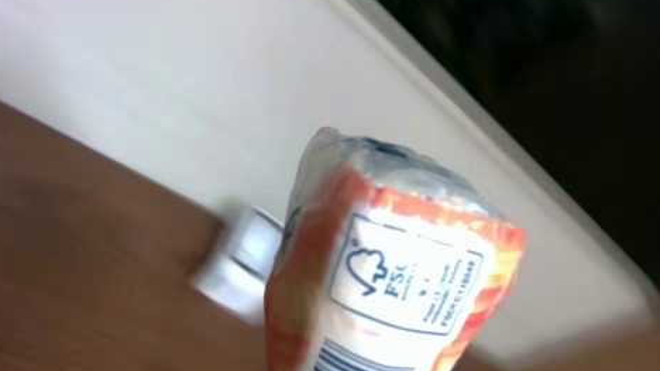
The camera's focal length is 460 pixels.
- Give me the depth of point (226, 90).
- 55.8 centimeters
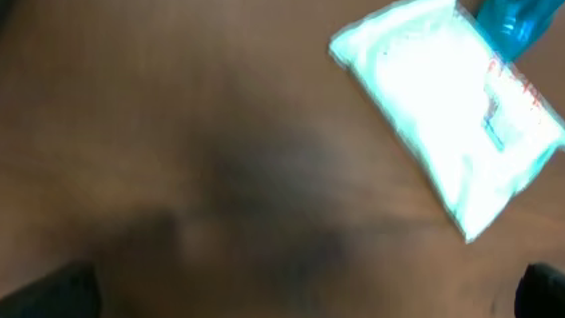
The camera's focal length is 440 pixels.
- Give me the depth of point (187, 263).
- 19.3 centimeters
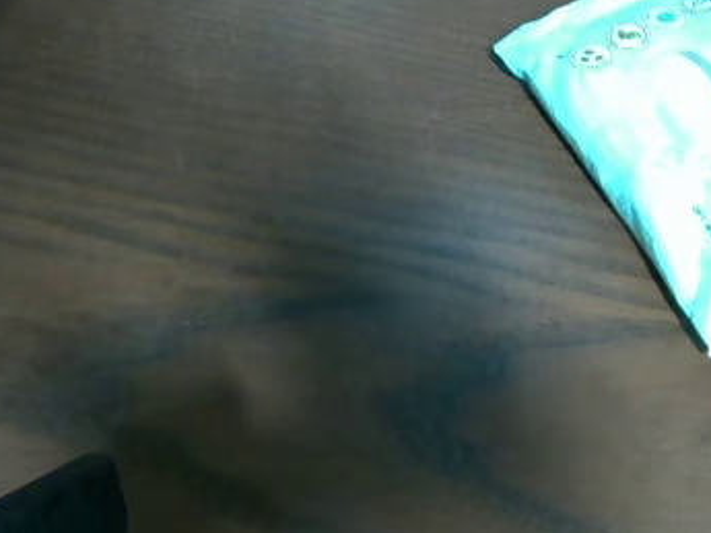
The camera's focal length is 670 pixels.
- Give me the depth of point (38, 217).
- 20.0 centimeters
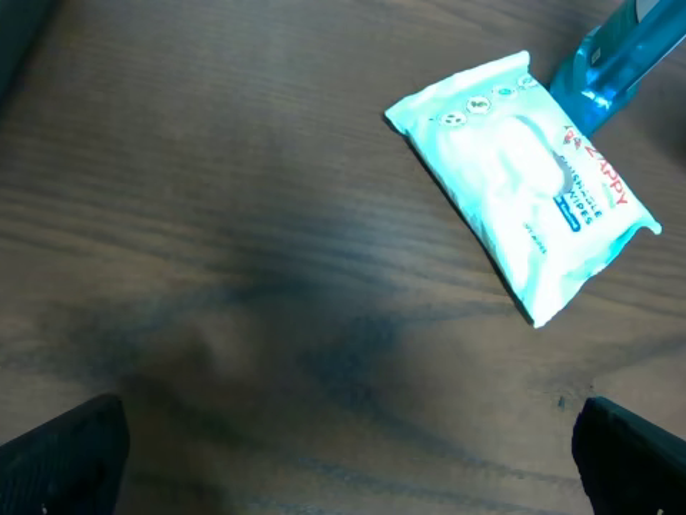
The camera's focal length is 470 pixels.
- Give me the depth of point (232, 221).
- 20.5 centimeters
